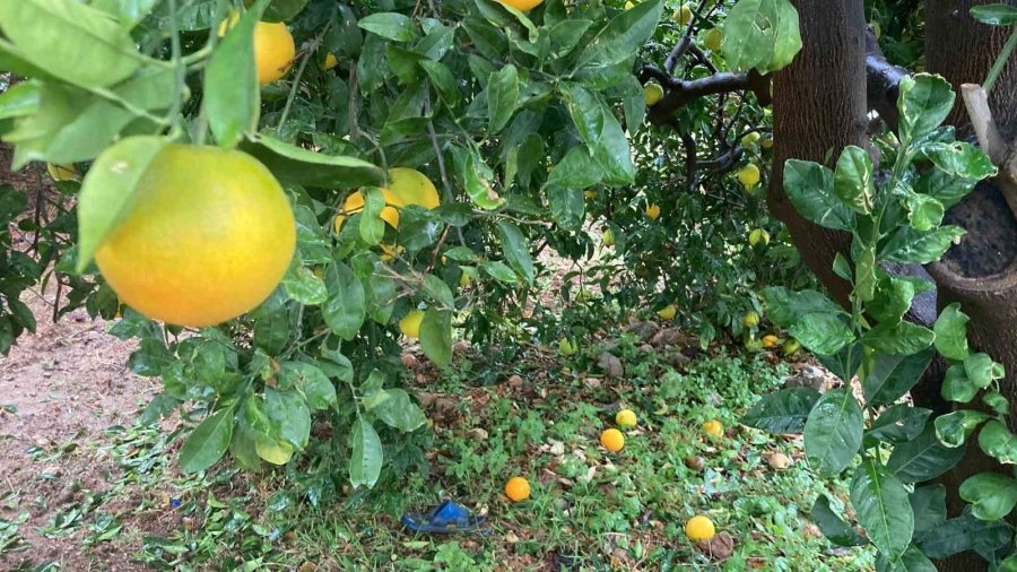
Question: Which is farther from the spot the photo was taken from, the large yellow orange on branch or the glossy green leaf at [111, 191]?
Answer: large yellow orange on branch

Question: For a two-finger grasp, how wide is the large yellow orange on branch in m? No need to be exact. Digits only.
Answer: 0.08

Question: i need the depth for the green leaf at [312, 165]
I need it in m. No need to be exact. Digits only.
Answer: 0.47

